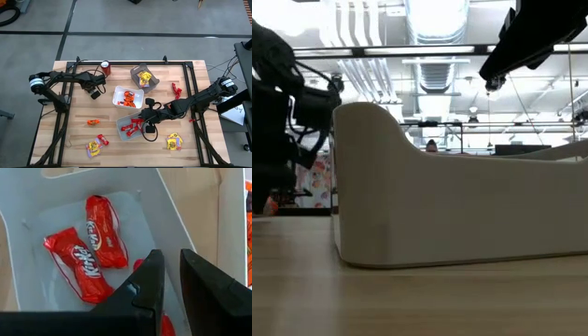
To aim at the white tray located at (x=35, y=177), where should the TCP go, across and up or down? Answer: 120mm left and 15mm up, roughly.
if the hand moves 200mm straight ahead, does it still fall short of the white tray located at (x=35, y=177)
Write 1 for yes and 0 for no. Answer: 0
